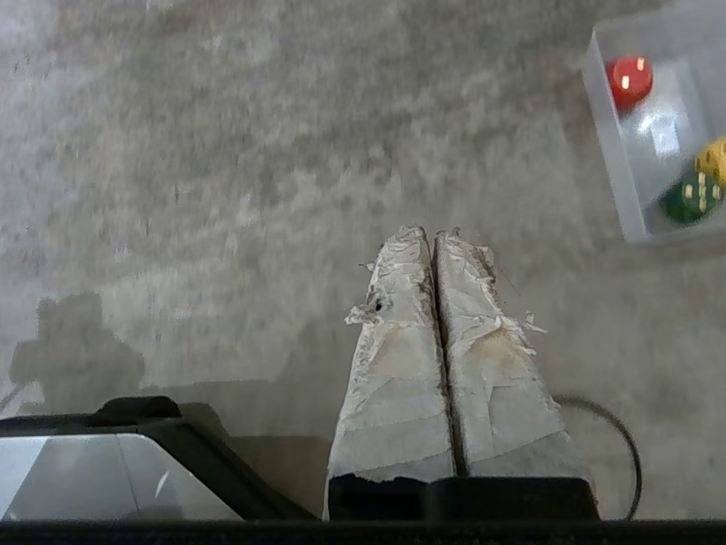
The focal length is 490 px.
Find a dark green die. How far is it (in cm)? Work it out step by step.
Pixel: (693, 195)
Opposite edges: (677, 181), (707, 213)
Apparent size = √((707 − 677)² + (213 − 181)²) = 44 px
Real size ≈ 5.0 cm
Depth = focal length × real size / apparent size = 490 × 5.0 / 44 = 55.7 cm
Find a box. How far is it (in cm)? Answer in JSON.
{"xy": [707, 103], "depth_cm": 63.0}
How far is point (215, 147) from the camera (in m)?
0.677
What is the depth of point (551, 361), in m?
0.607
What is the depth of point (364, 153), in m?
0.658
